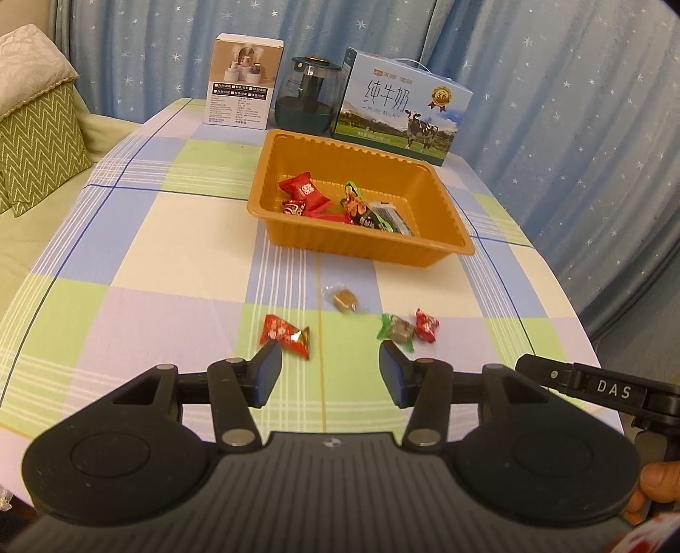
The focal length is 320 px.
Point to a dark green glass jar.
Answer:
(309, 99)

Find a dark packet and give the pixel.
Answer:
(389, 218)

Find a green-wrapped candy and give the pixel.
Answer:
(396,333)

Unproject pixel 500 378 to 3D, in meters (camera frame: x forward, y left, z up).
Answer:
(0.082, -0.051, -0.033)

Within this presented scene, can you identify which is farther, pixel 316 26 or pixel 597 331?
pixel 597 331

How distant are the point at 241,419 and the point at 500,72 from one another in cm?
98.4

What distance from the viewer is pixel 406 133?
649 millimetres

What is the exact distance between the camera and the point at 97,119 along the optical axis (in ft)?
2.871

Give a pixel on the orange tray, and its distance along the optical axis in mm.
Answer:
(365,251), 384 mm

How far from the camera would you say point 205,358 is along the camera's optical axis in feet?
0.842

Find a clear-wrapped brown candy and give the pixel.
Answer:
(343, 298)

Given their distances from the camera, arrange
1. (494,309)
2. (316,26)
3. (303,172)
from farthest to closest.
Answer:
1. (316,26)
2. (303,172)
3. (494,309)

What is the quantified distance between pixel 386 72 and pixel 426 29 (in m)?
0.249

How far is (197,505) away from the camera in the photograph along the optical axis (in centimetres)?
3.9

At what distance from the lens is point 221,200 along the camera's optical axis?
410mm

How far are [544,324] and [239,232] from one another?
0.462 m

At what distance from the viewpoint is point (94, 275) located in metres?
0.274

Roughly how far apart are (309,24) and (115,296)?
0.850 meters

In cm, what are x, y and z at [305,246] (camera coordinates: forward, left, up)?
(38.1, 3.2, 2.7)

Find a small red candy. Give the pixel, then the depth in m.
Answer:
(426, 326), 0.325 m

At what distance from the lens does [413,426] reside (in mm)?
64

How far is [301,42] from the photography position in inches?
29.19

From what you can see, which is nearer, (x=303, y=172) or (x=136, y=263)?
(x=136, y=263)
